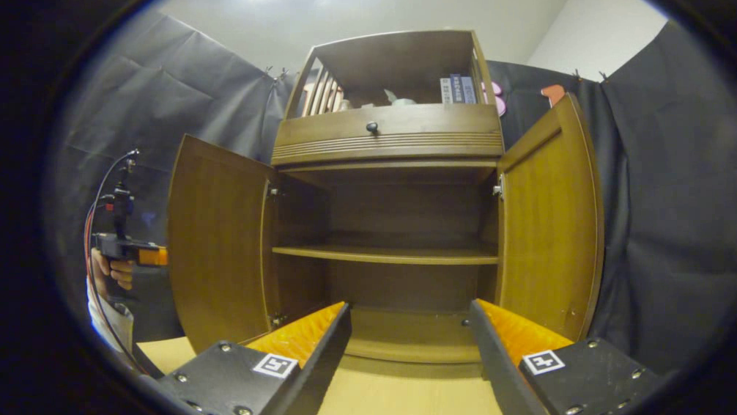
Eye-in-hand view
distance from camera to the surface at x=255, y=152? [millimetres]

953 millimetres

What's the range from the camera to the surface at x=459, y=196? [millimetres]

755 millimetres

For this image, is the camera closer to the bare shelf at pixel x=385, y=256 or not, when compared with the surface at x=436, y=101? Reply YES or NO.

YES

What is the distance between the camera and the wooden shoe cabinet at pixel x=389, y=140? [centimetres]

49.4 centimetres

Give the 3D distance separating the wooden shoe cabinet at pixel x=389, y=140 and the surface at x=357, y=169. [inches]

4.2 inches

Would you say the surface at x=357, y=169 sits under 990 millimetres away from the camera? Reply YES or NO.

YES

